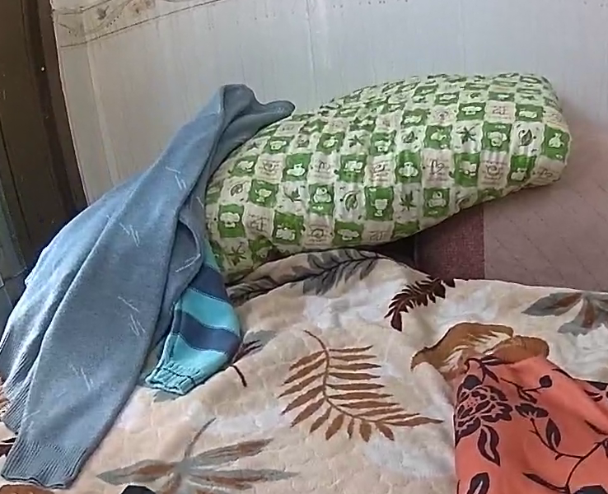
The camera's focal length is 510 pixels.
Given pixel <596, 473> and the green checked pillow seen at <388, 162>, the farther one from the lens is the green checked pillow seen at <388, 162>.
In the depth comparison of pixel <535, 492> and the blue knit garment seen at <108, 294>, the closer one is pixel <535, 492>.
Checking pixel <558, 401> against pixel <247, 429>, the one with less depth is pixel <558, 401>.
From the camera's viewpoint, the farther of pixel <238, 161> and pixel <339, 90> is pixel <339, 90>.
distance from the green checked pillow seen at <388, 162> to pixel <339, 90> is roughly 416 mm
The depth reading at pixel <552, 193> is 631 mm.
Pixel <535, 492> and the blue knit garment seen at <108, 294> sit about 514 mm from each other.
